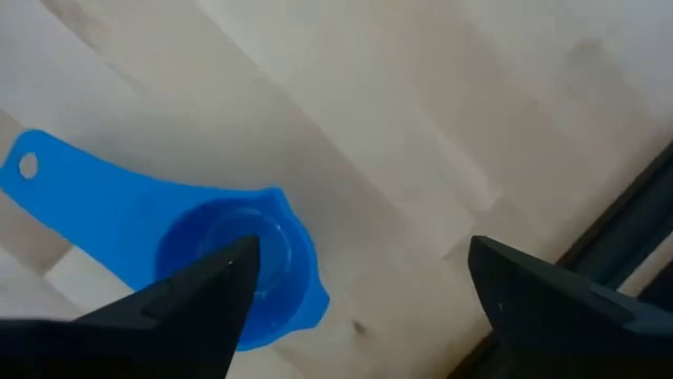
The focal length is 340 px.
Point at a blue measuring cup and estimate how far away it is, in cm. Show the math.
Position in the image: (148, 222)
Edge pixels: (23, 134), (326, 307)
Size in the image = √((326 - 23)² + (307 - 134)²) = 349 px
Real size ≈ 13.8 cm
Depth = focal length · real size / size in the image = 340 · 13.8 / 349 = 13.4 cm
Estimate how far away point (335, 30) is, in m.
0.16
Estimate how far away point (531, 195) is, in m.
0.18
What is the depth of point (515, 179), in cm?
18.2
